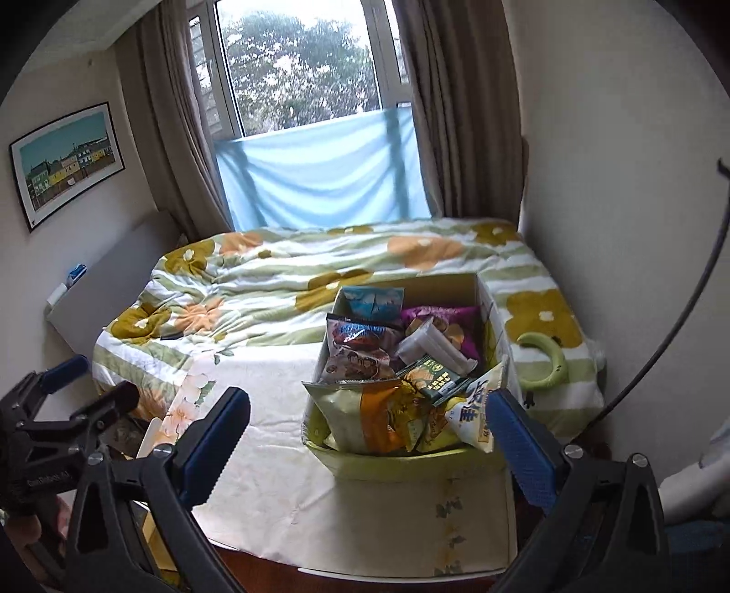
Which of the spot at pixel (404, 500) and the spot at pixel (315, 203) is the camera farther from?
the spot at pixel (315, 203)

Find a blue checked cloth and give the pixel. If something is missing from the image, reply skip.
skip

Which would the camera see as farther away: the yellow-orange chip bag at (374, 415) or the spot at pixel (213, 240)? If something is missing from the image, reply skip.
the spot at pixel (213, 240)

is the spot at pixel (486, 439) nearer to camera compared to the green cracker packet
If something is missing from the image, reply skip.
yep

